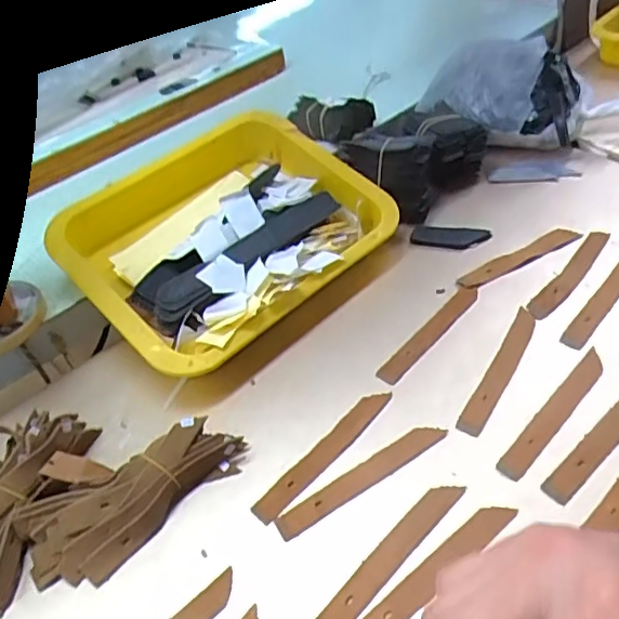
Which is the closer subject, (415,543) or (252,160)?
(415,543)

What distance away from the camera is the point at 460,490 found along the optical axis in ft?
1.232

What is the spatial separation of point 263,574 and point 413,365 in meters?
0.180

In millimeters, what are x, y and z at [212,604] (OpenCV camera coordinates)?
(-55, 166, 343)

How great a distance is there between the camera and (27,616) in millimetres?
353

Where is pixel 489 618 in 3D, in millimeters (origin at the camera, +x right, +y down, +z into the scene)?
(52, 89, 176)

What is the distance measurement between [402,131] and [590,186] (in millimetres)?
193

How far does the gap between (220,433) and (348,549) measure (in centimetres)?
11.5

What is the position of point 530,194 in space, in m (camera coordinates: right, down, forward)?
(0.216, -0.112, 0.593)

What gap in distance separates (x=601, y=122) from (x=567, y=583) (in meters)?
0.572

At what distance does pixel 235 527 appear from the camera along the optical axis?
1.236ft

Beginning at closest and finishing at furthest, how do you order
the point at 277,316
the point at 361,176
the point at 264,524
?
the point at 264,524 < the point at 277,316 < the point at 361,176

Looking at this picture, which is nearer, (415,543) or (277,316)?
(415,543)

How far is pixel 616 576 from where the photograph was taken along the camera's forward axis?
0.544 feet

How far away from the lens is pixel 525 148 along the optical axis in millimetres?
636

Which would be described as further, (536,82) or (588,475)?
(536,82)

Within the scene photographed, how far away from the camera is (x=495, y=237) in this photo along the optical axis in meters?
0.547

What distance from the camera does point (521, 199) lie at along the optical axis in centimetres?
59.4

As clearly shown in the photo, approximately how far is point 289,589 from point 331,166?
0.360 metres

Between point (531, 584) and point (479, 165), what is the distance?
19.47 inches

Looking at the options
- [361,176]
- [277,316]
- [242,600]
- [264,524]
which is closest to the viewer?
[242,600]

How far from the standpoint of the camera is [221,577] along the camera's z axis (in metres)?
0.352

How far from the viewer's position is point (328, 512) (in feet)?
1.229
